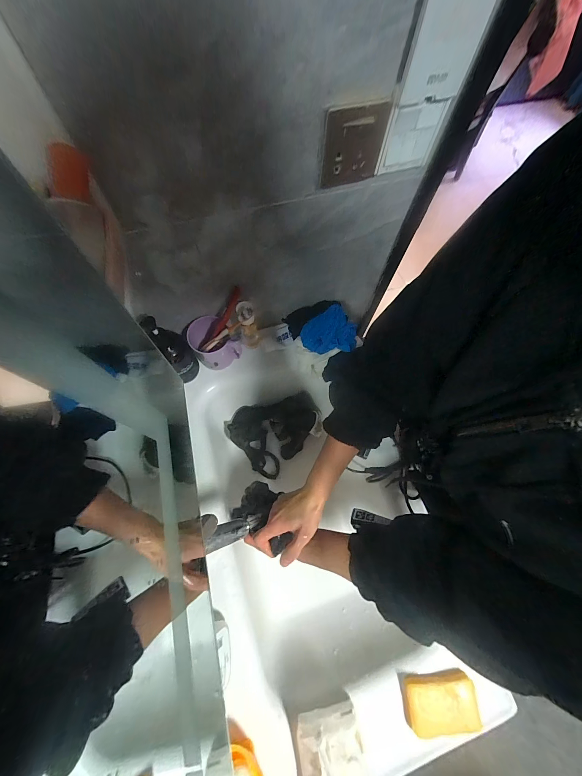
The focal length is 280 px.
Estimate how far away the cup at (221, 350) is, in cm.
61.7
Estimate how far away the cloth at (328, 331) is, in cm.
62.2
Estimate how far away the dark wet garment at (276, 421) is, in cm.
71.2
